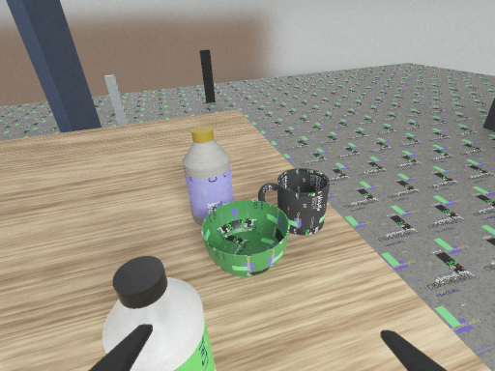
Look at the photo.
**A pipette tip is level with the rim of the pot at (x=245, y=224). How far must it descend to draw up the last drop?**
4.6 centimeters

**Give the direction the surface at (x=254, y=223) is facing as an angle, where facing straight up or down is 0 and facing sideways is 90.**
65°

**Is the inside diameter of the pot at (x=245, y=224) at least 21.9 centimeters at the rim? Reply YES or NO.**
NO

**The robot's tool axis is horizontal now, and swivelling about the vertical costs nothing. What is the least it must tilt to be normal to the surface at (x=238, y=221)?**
21°

